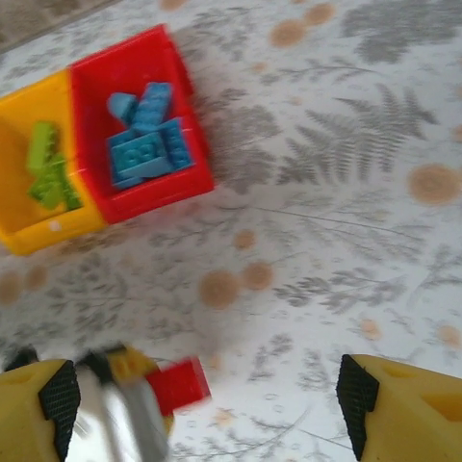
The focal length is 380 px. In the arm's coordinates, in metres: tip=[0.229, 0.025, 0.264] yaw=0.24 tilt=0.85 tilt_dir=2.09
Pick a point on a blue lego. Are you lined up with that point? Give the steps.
Blue lego: pixel (154, 106)
Where the gripper would land if it went straight down: (294, 372)
Offset right in the image ≈ -0.125 m
Offset up in the image ≈ 0.284 m
Image right, in the arm's axes = (cos(yaw), sin(yaw)) = (cos(0.24), sin(0.24)) = (0.971, 0.238)
Image up, in the arm's axes = (-sin(yaw), cos(yaw)) = (-0.238, 0.971)
Move = offset right × image right + offset up × image up = -0.125 × (0.971, 0.238) + 0.284 × (-0.238, 0.971) = (-0.189, 0.246) m
New position = tip + move = (0.229, 0.025) + (-0.189, 0.246) = (0.040, 0.271) m
Length of the move = √((-0.189)² + 0.246²) = 0.310 m
Lined up (within 0.02 m)? 0.310 ≥ 0.02, so no
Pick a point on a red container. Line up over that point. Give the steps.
Red container: pixel (147, 58)
Where the gripper would land if it went straight down: (294, 372)
Offset right in the image ≈ -0.122 m
Offset up in the image ≈ 0.327 m
Image right, in the arm's axes = (cos(yaw), sin(yaw)) = (cos(0.24), sin(0.24)) = (0.971, 0.238)
Image up, in the arm's axes = (-sin(yaw), cos(yaw)) = (-0.238, 0.971)
Move = offset right × image right + offset up × image up = -0.122 × (0.971, 0.238) + 0.327 × (-0.238, 0.971) = (-0.196, 0.288) m
New position = tip + move = (0.229, 0.025) + (-0.196, 0.288) = (0.033, 0.313) m
Length of the move = √((-0.196)² + 0.288²) = 0.348 m
Lined up to begin with (within 0.02 m)? 0.348 ≥ 0.02, so no
